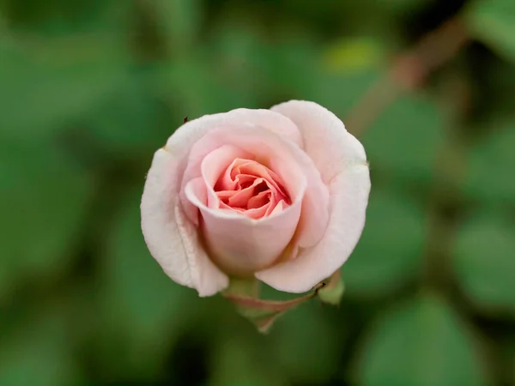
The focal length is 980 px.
Tell me which of the spot at (220, 255) and the spot at (451, 331) sits nearer to the lens.
The spot at (220, 255).
Is the spot at (482, 295) at a shallower depth than the outer petal at (342, 189)? Write 1 for yes and 0 for no.
0
Depth of the rose bloom from the viewer in mm?
221 millimetres.
What depth would a depth sensor at the camera report for the spot at (255, 129) in mm?
217 millimetres.
How distant is the rose bloom at (256, 198) from the spot at (451, 331) in mm?
134 millimetres.
